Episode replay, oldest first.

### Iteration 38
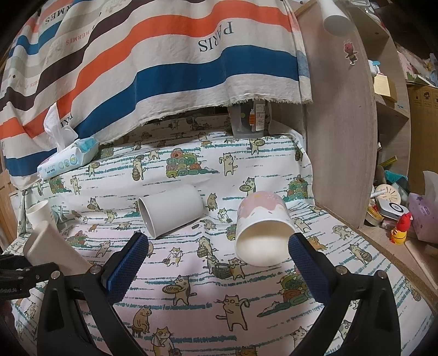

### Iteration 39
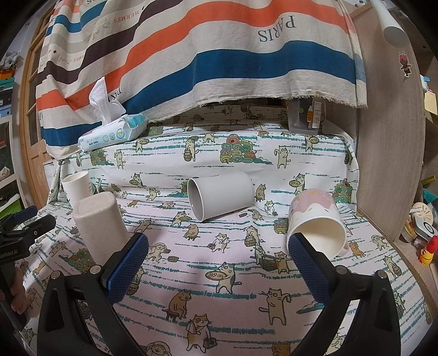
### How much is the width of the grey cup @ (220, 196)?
7.1 cm

